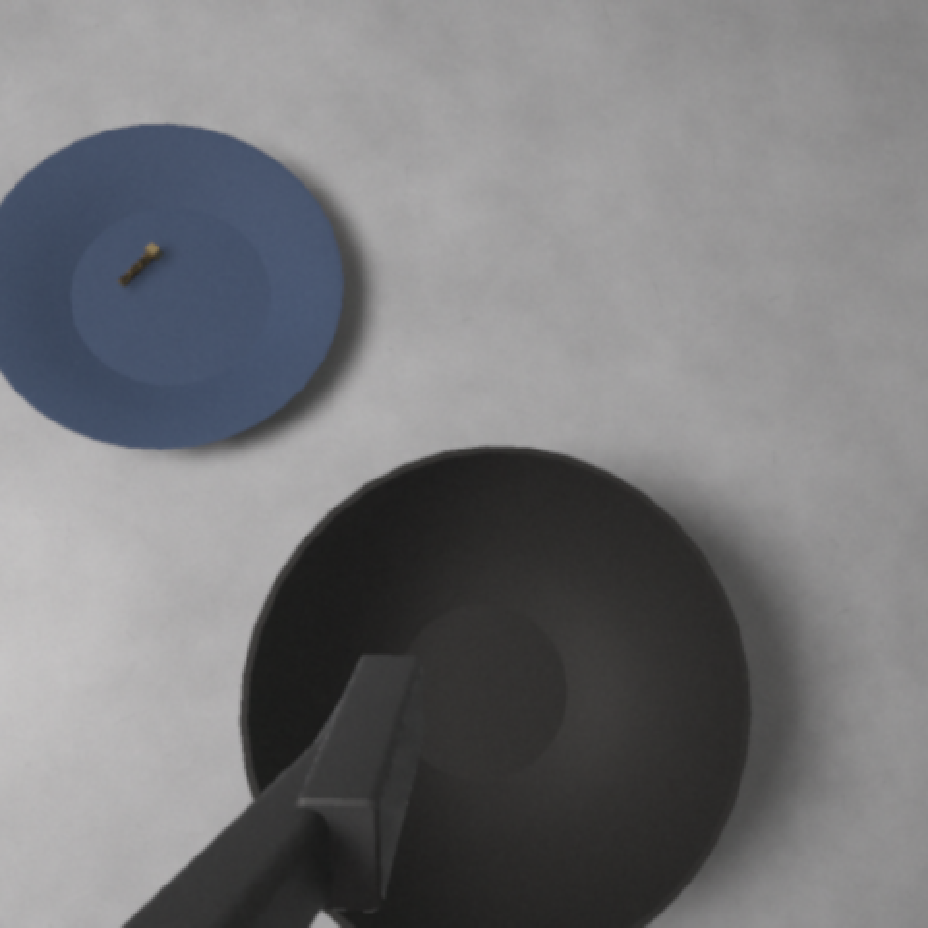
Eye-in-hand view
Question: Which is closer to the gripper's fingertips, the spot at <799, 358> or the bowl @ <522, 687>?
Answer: The bowl @ <522, 687>

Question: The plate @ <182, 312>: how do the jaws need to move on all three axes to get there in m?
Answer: Left 0.201 m, then up 0.027 m, then forward 0.315 m

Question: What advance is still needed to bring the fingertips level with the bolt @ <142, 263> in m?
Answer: Around 0.317 m

